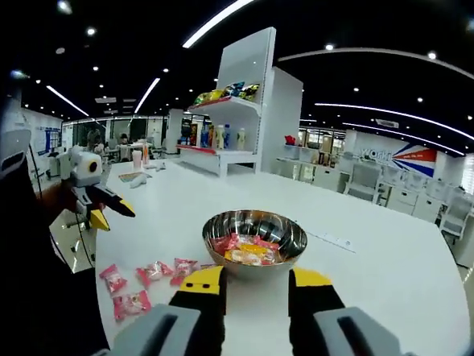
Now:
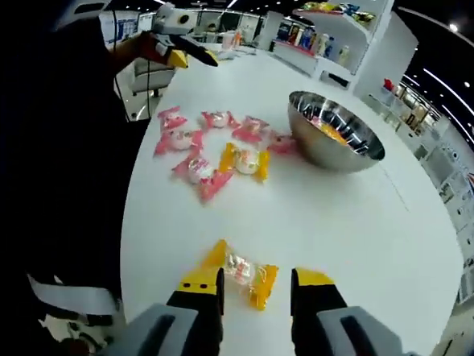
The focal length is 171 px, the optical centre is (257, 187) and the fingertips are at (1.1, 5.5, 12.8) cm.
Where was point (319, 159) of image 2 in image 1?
[247, 277]
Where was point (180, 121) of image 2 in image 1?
[122, 282]
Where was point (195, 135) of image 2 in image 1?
[141, 297]
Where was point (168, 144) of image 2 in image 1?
[123, 311]
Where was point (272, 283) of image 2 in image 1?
out of view
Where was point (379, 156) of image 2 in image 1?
[302, 248]
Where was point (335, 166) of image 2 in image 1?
[265, 278]
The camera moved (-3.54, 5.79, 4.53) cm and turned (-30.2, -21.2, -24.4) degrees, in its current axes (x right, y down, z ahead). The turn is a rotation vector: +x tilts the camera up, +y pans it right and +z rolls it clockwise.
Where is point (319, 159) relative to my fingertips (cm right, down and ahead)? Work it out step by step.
Same point in image 1: (247, 277)
Lens distortion: too large to triangulate
Depth ≈ 25.0 cm
Right of the camera ≈ 9.5 cm
Down from the camera ≈ -4.4 cm
Offset = (right, down, depth) − fingertips = (9.5, -4.4, 25.0) − (1.1, 5.5, 12.8) = (8.4, -9.9, 12.2) cm
Between the fingers? no
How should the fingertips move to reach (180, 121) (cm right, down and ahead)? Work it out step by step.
Same point in image 1: (122, 282)
Lens distortion: too large to triangulate
Depth ≈ 26.7 cm
Right of the camera ≈ -13.8 cm
Down from the camera ≈ -11.9 cm
Offset = (right, down, depth) − fingertips = (-13.8, -11.9, 26.7) − (1.1, 5.5, 12.8) = (-14.9, -17.4, 13.9) cm
Between the fingers? no
